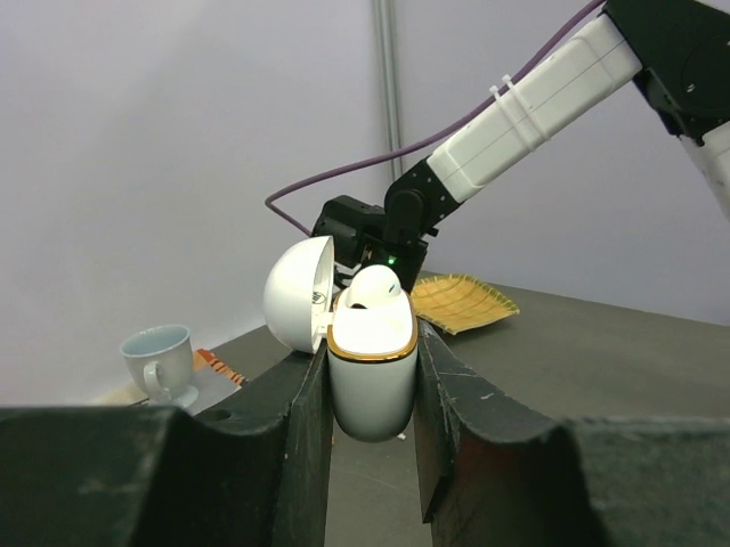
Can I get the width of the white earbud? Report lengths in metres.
0.016 metres
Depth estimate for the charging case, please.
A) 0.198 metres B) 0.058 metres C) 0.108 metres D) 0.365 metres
C)
